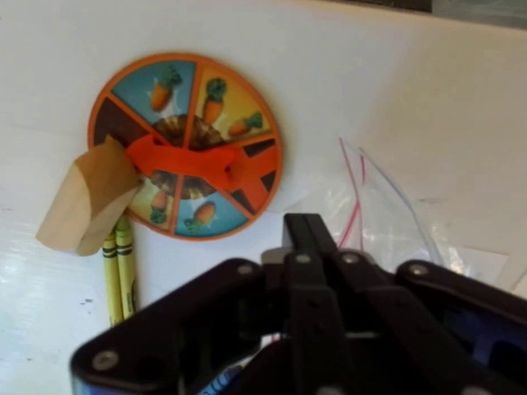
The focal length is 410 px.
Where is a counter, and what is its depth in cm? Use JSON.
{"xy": [3, 67], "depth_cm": 19.5}
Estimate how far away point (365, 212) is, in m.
0.204
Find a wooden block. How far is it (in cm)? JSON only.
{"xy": [88, 199], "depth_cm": 18.9}
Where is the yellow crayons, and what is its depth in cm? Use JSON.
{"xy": [114, 275], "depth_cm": 23.6}
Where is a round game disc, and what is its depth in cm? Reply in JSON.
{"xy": [177, 126], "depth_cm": 19.4}
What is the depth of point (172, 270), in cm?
23.8
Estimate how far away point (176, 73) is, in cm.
18.4
